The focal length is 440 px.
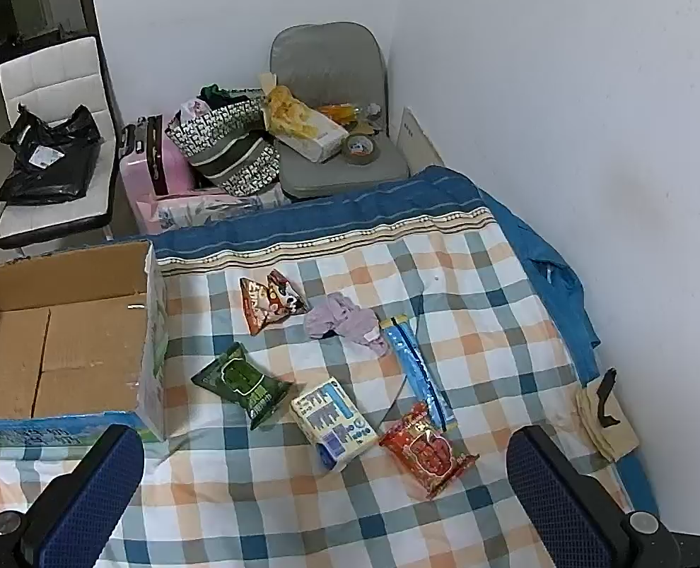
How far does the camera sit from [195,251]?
0.679 metres

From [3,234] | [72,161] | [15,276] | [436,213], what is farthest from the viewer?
[72,161]

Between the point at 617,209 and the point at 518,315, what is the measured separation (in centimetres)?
23.6

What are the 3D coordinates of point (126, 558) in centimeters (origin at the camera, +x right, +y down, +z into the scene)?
(-25.8, 32.1, 38.6)

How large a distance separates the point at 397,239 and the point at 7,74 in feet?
4.663

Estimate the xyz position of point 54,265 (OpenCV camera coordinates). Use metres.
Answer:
(-0.428, -0.031, 0.530)

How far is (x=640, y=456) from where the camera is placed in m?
0.547

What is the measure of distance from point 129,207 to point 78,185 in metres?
0.250

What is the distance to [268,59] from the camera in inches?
52.85

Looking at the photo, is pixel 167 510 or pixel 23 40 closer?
pixel 167 510

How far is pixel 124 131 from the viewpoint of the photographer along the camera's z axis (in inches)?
50.87

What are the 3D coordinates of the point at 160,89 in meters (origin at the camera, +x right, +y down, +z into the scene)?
(-0.652, -0.694, 1.319)

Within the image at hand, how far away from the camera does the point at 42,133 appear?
115.4 cm

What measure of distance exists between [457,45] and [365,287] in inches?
28.69

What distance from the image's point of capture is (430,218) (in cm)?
73.7

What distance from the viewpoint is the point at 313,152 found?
131.2cm

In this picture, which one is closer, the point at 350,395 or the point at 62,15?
the point at 350,395

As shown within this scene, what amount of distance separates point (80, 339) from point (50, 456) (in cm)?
18.9

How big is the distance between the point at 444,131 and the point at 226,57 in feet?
2.539

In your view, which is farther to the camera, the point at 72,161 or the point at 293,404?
the point at 72,161

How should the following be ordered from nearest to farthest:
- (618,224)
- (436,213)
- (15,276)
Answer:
(15,276), (618,224), (436,213)

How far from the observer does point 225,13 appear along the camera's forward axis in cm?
117.0

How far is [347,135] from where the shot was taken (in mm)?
1327
